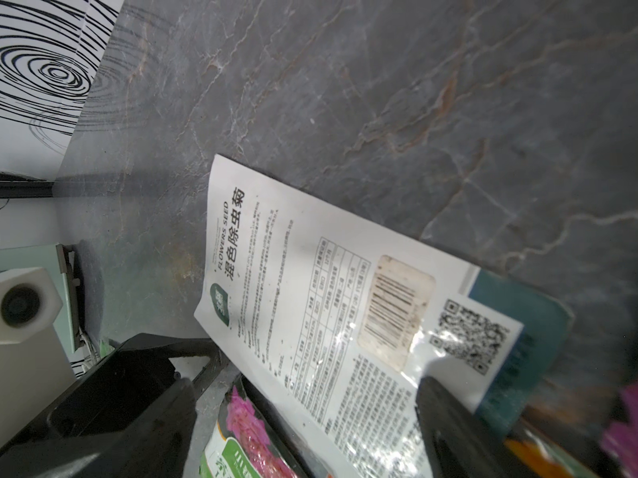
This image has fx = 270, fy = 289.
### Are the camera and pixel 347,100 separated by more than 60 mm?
Yes.

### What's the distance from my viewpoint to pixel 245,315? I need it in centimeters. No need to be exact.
Relative to the camera, pixel 245,315 sits at a depth of 16 cm.

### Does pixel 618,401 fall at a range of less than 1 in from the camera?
No.

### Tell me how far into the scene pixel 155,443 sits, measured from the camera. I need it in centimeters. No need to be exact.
Looking through the camera, pixel 155,443 is about 7 cm away.

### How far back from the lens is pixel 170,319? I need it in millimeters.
The depth of pixel 170,319 is 243 mm.

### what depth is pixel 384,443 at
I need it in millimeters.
From the lens, pixel 384,443 is about 113 mm away.

